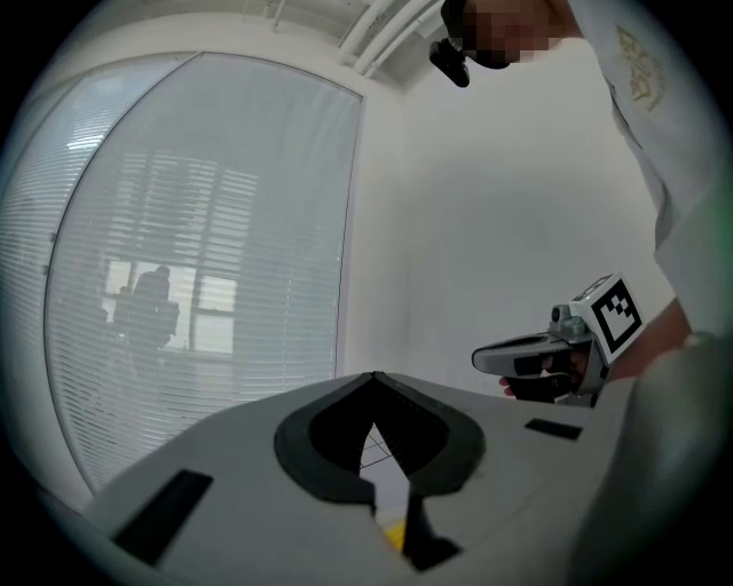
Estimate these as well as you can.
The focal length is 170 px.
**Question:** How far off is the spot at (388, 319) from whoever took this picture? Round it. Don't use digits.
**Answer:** sixty-two centimetres

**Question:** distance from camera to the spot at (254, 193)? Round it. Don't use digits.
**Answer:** forty-one centimetres

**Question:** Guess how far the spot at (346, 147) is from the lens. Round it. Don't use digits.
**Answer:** sixty-one centimetres

